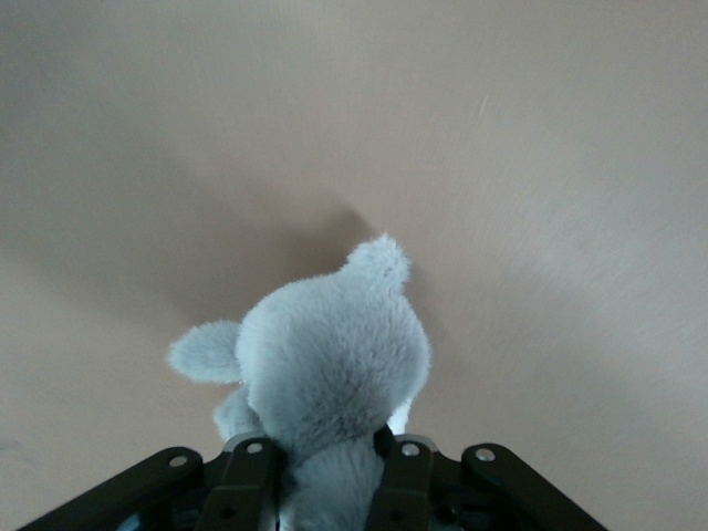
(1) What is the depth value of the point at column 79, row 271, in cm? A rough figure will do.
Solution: About 19cm.
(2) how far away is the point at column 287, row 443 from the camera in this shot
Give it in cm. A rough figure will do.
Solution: About 11cm.
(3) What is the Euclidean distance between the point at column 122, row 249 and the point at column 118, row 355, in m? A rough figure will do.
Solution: About 0.05m.
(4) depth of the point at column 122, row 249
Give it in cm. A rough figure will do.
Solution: About 19cm.
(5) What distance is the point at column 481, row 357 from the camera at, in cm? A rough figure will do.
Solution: About 20cm.
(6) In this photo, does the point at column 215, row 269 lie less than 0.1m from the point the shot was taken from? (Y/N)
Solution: N.
